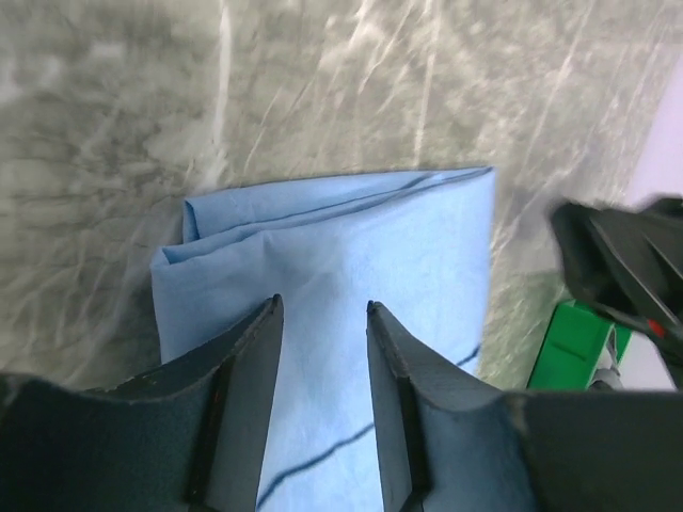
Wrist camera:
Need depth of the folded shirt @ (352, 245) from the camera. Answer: The camera depth at the folded shirt @ (352, 245) is 17.8 cm.
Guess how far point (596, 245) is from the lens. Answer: From the viewpoint of this photo, point (596, 245) is 24.5 cm away.
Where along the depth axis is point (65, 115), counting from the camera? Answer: Measured from the camera, point (65, 115) is 10.4 cm away.
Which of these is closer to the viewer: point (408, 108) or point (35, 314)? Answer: Point (408, 108) and point (35, 314) differ in depth, and the closer of them is point (35, 314).
